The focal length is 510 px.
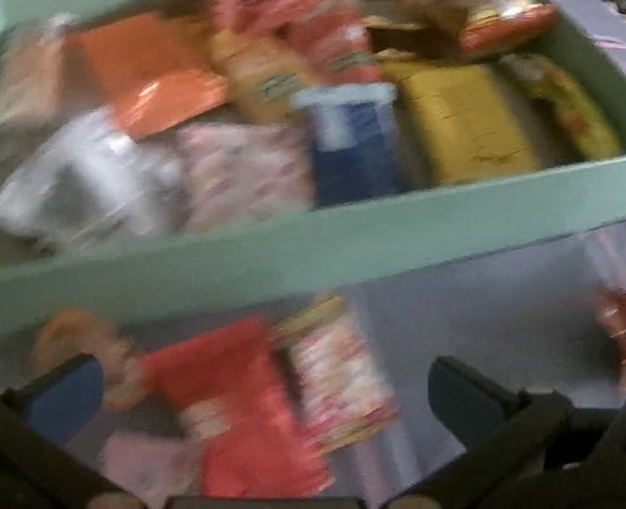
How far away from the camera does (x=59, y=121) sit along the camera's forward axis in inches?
9.61

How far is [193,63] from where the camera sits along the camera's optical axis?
268 millimetres

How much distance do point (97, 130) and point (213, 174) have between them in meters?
0.061

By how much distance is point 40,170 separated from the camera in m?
0.202

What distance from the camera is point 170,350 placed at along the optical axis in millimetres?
192

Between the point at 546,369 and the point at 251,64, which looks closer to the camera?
the point at 546,369

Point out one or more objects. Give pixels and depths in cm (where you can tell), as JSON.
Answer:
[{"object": "red packet", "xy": [250, 413], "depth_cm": 17.7}, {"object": "orange snack", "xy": [93, 344]}, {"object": "white-and-red packet", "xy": [340, 371], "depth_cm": 19.6}, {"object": "green box", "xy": [272, 247], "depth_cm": 18.5}]

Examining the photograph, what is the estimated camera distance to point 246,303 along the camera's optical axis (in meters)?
0.216

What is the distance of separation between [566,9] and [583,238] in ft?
0.990

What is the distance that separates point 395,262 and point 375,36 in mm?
179

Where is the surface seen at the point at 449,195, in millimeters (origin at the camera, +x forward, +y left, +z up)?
(190, -53, 22)

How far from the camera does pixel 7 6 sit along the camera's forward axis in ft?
0.900

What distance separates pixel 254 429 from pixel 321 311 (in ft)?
0.195

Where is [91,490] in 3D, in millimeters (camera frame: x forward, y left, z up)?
(62, 30, -34)

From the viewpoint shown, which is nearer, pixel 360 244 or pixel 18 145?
pixel 360 244

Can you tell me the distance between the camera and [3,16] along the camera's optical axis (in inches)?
10.91

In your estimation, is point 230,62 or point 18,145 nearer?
point 18,145

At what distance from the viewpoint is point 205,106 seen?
0.268 m
